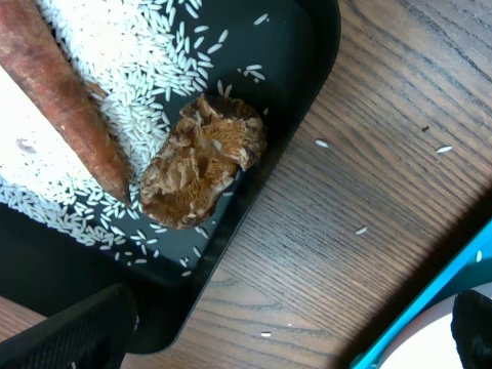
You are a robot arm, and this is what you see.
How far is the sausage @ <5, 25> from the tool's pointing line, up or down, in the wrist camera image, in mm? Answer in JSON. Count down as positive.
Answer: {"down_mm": -72}
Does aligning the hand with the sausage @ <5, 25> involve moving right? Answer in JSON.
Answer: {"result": false}
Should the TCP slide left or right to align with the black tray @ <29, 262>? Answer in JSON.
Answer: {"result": "left"}
